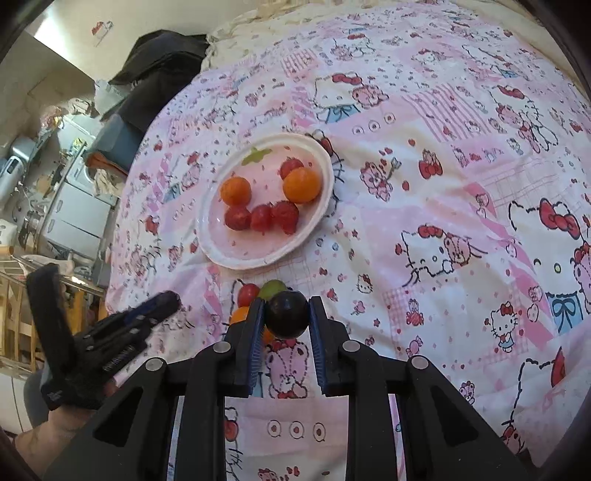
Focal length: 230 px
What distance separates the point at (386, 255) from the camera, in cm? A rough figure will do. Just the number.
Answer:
18
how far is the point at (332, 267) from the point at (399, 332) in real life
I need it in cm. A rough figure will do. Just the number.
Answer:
9
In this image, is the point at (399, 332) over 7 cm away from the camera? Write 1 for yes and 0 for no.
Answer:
1
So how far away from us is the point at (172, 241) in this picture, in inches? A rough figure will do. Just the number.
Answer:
14
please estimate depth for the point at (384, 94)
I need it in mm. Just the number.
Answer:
239
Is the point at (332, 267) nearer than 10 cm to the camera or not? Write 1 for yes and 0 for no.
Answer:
0
